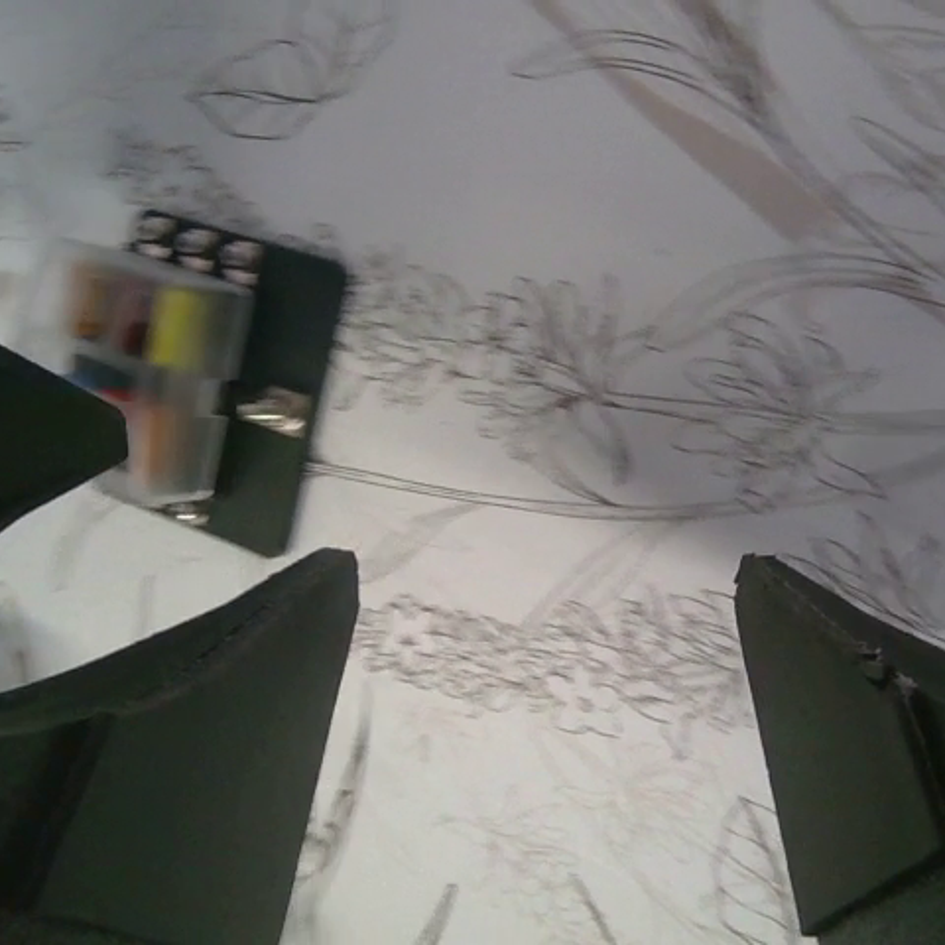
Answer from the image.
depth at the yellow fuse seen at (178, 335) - 8 in
